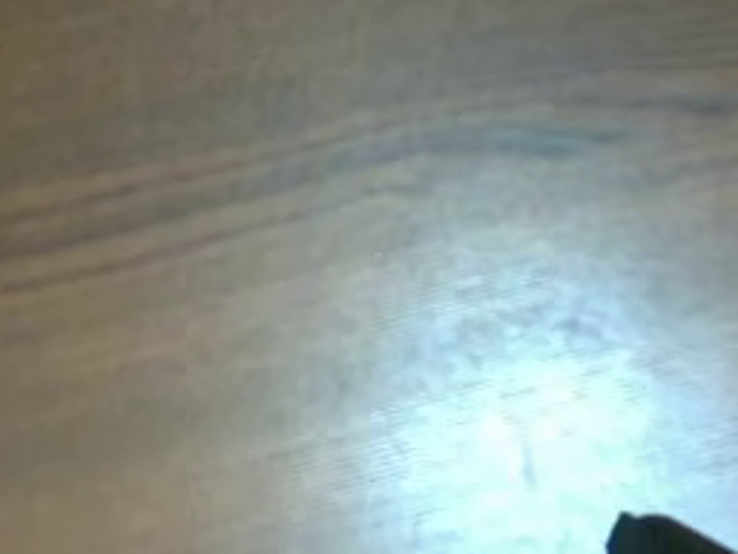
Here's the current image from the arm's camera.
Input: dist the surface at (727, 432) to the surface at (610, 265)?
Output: 7.9 cm
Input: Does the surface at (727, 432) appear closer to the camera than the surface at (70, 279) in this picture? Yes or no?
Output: No
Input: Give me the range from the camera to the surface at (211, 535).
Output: 29.0 cm
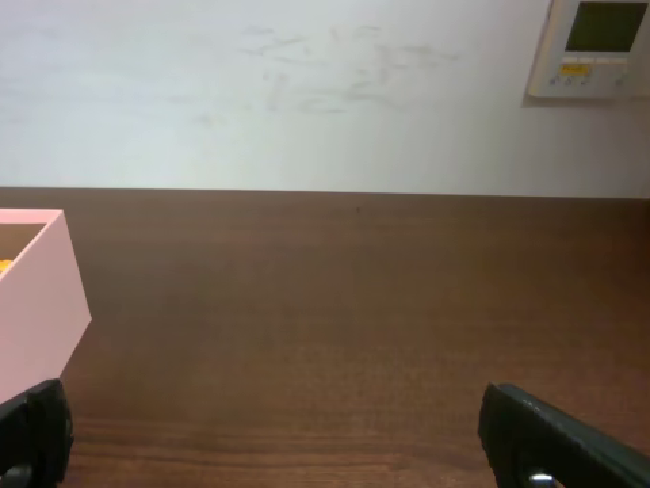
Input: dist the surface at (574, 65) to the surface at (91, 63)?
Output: 59.0 cm
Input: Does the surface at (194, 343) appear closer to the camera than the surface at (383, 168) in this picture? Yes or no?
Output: Yes
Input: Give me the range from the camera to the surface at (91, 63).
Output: 51.3 cm
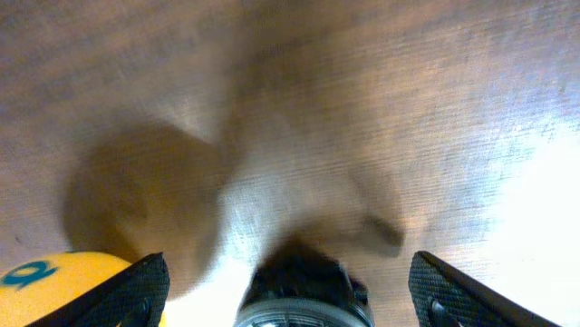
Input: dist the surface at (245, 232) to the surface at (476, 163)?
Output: 8.0 cm
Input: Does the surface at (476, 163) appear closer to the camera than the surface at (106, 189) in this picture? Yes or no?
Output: Yes
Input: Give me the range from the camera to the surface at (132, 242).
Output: 12.1 cm
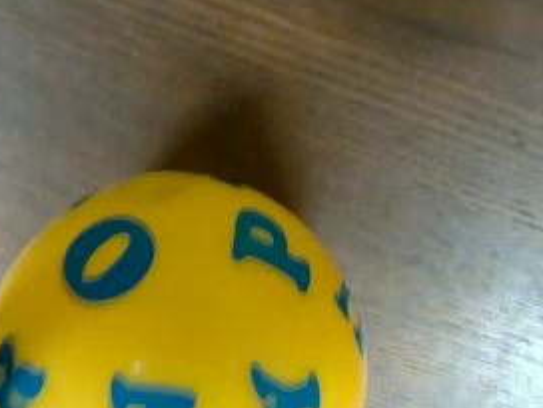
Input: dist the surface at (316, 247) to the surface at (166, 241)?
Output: 2.7 cm
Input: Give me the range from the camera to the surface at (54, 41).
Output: 12.6 cm
